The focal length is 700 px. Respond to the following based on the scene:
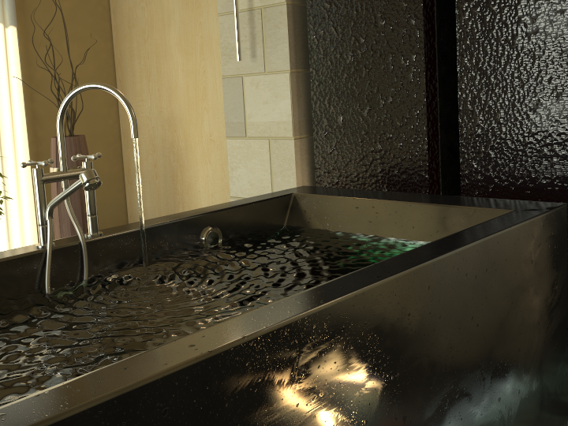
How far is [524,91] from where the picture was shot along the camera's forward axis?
2.51 meters

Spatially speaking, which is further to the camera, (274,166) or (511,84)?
(274,166)

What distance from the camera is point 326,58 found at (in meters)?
3.06

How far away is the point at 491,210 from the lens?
219cm

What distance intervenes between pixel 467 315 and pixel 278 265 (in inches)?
22.8

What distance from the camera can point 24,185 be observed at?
4186mm

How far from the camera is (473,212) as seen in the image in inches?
87.5

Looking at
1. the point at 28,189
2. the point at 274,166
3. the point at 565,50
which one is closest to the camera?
the point at 565,50

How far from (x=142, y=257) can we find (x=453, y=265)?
994 millimetres

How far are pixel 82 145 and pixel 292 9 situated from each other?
132 centimetres

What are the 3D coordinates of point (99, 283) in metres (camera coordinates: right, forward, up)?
(-0.52, 1.96, -0.20)

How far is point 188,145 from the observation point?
4256 mm

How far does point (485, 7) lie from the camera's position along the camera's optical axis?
255 cm

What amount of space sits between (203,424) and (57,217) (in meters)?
2.75

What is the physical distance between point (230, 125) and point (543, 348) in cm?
192

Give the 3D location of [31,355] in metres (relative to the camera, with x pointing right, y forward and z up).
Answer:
(-0.53, 1.47, -0.30)

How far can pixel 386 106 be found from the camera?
2.90m

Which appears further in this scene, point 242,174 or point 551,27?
point 242,174

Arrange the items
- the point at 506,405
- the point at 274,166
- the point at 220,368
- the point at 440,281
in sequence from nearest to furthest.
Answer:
1. the point at 220,368
2. the point at 440,281
3. the point at 506,405
4. the point at 274,166

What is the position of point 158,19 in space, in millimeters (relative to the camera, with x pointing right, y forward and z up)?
(-775, 4250, 1201)

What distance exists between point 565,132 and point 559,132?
2 centimetres

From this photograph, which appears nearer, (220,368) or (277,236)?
(220,368)

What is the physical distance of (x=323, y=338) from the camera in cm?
134
